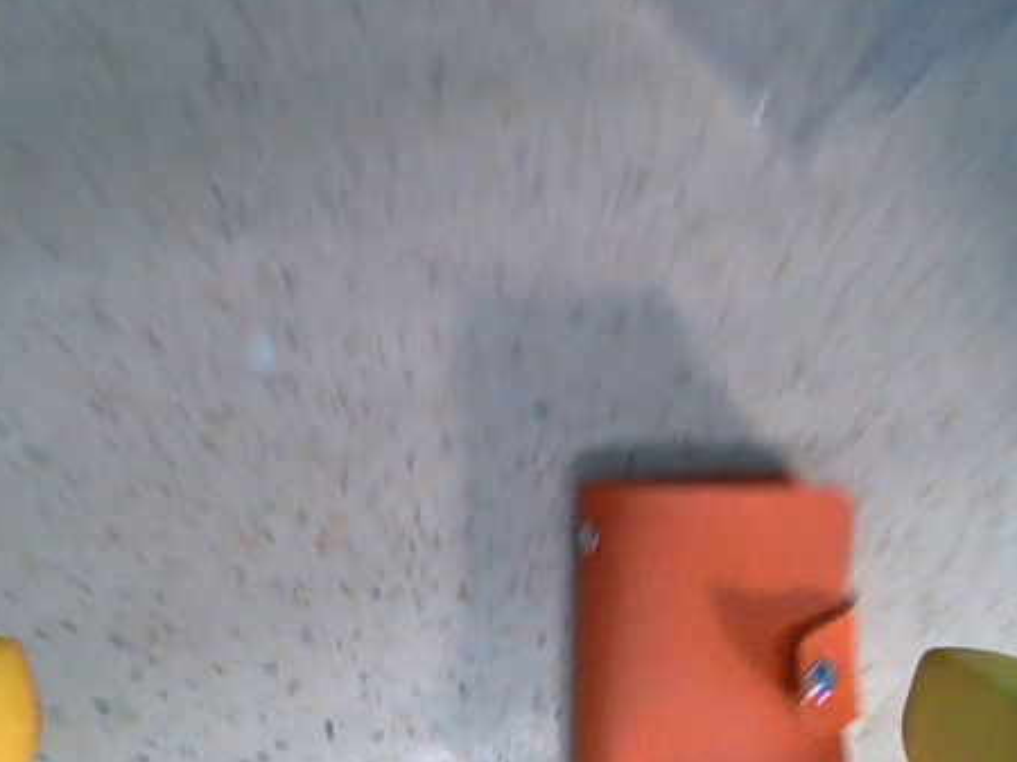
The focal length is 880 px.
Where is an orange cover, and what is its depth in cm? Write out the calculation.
Location: (715, 598)
Endpoints: (577, 681), (855, 681)
Apparent span = 855 − 577 = 278 px
True span ≈ 7.6 cm
Distance from the camera = focal length × true span / apparent span = 880 × 7.6 / 278 = 24.1 cm
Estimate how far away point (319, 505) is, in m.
0.219
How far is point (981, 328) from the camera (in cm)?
26.5
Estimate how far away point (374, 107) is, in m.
0.220
